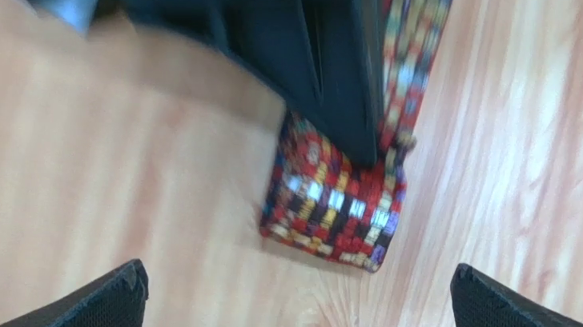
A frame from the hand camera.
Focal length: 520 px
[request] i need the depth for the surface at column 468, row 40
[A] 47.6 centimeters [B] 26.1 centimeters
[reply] B
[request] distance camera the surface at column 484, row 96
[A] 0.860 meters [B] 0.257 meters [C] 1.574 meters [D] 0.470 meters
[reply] B
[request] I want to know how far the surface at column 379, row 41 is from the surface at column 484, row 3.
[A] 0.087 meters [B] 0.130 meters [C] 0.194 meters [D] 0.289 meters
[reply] A
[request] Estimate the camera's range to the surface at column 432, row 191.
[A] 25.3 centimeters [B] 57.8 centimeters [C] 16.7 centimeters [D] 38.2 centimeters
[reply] A
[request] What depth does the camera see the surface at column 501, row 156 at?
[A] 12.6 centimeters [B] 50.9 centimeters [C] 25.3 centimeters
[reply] C
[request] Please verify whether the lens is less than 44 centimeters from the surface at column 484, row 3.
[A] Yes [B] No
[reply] A
